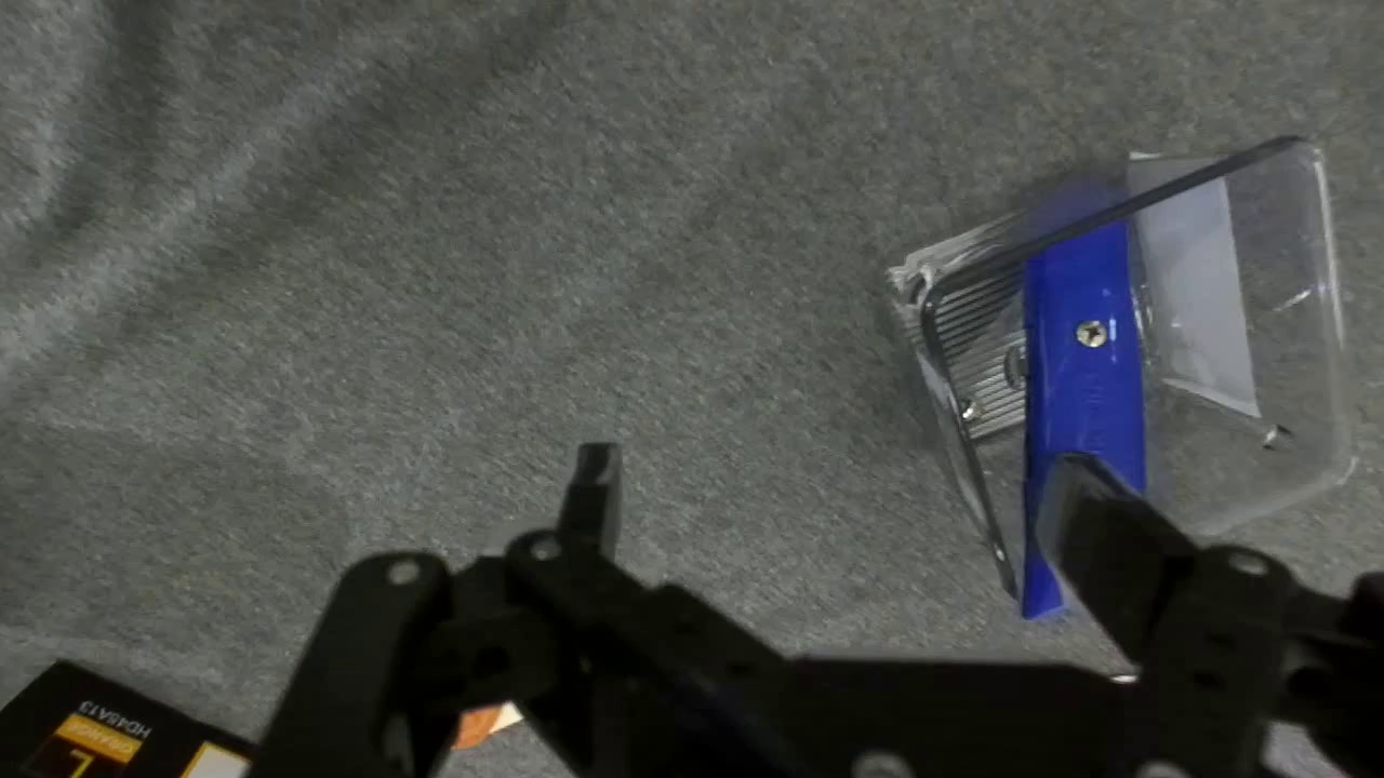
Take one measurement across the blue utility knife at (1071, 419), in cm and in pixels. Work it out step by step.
True size ≈ 3.2 cm
Edges: (1026, 419), (1144, 420)
Size in pixels = sqrt((1144 - 1026)^2 + (420 - 419)^2) = 118 px
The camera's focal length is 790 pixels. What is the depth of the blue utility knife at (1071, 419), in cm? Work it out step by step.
Depth = focal length * true size / size in pixels = 790 * 3.2 / 118 = 21.4 cm
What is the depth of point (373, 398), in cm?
27.3
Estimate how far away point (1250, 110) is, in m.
0.261
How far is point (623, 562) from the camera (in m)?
0.301
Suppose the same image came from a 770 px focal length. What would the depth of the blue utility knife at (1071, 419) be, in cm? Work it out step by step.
Depth = focal length * true size / size in pixels = 770 * 3.2 / 118 = 20.9 cm
